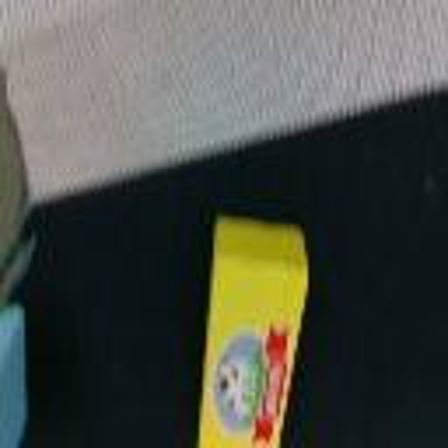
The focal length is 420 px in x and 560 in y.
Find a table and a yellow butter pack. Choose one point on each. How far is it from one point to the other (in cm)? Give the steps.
Table: at (376, 264), depth ≈ 17.7 cm
Yellow butter pack: at (260, 334), depth ≈ 16.6 cm
Offset in the image plane ≈ 5.2 cm
Depth offset = 17.7 - 16.6 = 1.1 cm
Straight-line distance = √(offset in the image plane² + depth offset²) = √(5.2² + 1.1²) = 5.3 cm
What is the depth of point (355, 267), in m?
0.177
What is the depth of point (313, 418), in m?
0.209
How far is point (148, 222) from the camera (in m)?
0.171
